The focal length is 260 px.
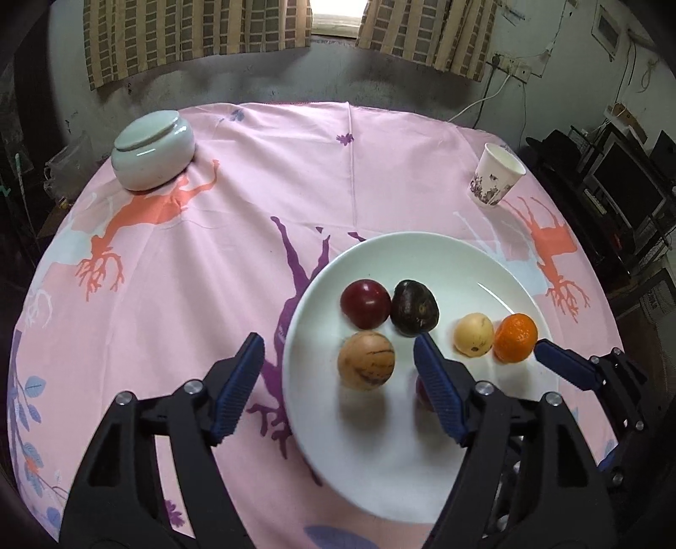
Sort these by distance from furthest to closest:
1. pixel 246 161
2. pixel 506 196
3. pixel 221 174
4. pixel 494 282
1. pixel 506 196
2. pixel 246 161
3. pixel 221 174
4. pixel 494 282

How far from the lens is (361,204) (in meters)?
0.307

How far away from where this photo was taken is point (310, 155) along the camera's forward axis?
351 millimetres

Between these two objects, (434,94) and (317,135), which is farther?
(434,94)

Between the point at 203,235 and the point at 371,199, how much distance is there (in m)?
0.204

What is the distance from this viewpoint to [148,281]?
212mm

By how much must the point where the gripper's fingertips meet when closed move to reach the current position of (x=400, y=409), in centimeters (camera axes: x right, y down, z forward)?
(4.9, 7.5, 4.5)

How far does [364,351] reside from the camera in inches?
6.30

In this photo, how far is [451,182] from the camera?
1.184 feet

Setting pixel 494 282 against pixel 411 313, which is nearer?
pixel 411 313

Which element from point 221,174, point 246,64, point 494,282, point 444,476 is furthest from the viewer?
point 246,64

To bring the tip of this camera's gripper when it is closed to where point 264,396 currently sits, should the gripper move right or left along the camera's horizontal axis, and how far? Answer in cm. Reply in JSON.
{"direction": "left", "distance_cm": 5.4}

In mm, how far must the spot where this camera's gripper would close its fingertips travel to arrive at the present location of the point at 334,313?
74

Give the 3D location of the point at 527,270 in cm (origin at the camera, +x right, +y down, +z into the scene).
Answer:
(24.9, 0.3, 27.5)

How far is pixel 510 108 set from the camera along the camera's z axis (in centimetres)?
80.1

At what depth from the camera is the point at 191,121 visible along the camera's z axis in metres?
0.396

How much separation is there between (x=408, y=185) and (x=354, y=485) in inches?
13.65

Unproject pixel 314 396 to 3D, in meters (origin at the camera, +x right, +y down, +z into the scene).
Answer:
(-0.016, 0.090, 0.166)

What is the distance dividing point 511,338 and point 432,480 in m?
0.136

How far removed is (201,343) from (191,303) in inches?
1.60

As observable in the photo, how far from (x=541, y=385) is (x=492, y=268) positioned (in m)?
0.135

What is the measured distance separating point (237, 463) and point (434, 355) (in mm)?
163

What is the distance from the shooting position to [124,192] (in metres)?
0.282

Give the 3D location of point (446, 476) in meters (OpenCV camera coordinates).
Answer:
(0.086, 0.165, 0.142)

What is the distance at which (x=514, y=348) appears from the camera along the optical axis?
180 mm

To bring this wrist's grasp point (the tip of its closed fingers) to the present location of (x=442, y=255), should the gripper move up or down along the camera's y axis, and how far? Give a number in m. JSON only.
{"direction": "up", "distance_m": 0.048}

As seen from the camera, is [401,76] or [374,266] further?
[401,76]
